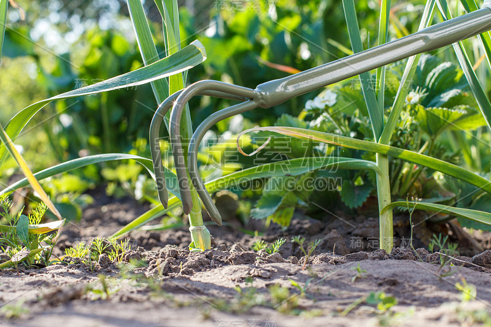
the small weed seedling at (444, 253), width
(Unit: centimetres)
It's about 2.0 centimetres across.
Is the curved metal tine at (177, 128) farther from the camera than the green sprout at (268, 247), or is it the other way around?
The green sprout lies farther out.
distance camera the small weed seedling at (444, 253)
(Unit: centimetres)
It's 42.2 centimetres away.
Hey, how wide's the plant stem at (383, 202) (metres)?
My estimate is 0.009 metres.
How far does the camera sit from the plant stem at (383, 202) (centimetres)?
The plant stem at (383, 202) sits about 43.3 centimetres away.
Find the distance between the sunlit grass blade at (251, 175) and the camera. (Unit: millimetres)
I'd estimate 439 millimetres.
